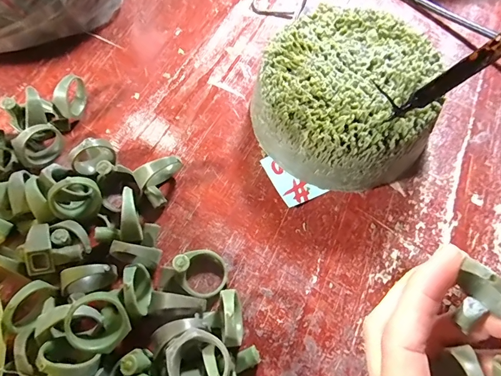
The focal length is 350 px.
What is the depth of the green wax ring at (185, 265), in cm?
18.3
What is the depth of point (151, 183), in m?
0.195
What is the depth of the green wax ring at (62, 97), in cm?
22.9
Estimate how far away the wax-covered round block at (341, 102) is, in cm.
21.0
